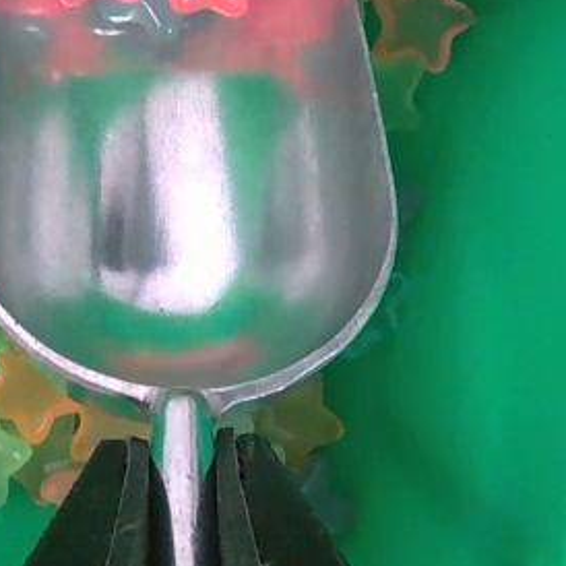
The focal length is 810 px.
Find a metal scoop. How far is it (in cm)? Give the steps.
Location: (178, 203)
Edge pixels: (2, 324), (379, 296)
Apparent size = √((379 − 2)² + (324 − 296)²) = 378 px
Physical size ≈ 4.9 cm
Distance = focal length × physical size ÷ apparent size = 810 × 4.9 ÷ 378 = 10.5 cm
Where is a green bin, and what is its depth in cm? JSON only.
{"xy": [564, 453], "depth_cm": 9.9}
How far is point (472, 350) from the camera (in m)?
0.12
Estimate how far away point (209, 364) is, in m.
0.10
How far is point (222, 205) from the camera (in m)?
0.12
